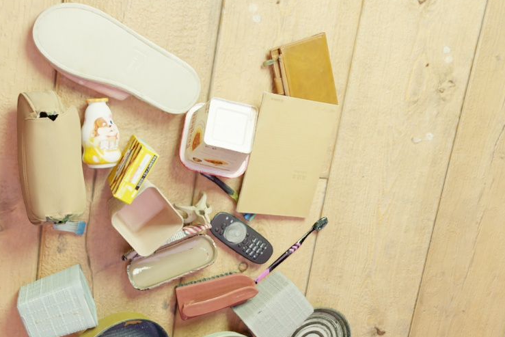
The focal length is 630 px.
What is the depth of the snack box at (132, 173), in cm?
98.1
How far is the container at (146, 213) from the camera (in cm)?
102.0
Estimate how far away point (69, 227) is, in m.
1.033
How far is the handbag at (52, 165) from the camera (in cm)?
94.4
